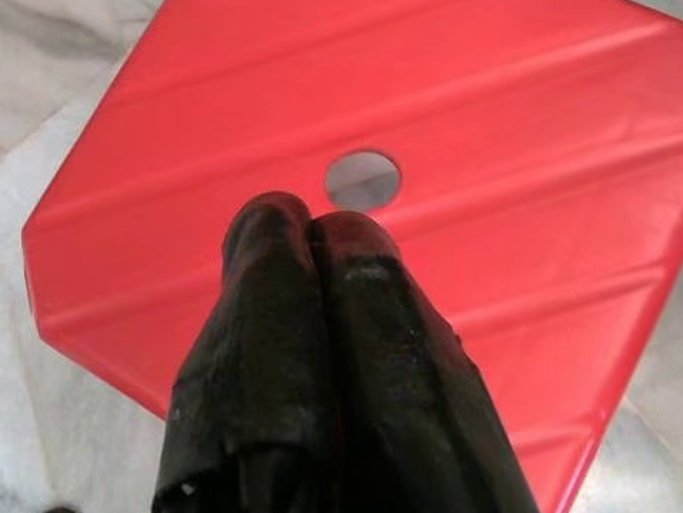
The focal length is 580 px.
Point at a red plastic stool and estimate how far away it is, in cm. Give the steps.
Location: (436, 66)
Edges: (115, 80), (655, 325)
Size in pixels = √((655 − 115)² + (325 − 80)²) = 593 px
Real size ≈ 26.6 cm
Distance from the camera = focal length × real size / size in pixels = 580 × 26.6 / 593 = 26.0 cm
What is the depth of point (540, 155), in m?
0.248
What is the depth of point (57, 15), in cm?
84.0
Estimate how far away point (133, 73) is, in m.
0.286
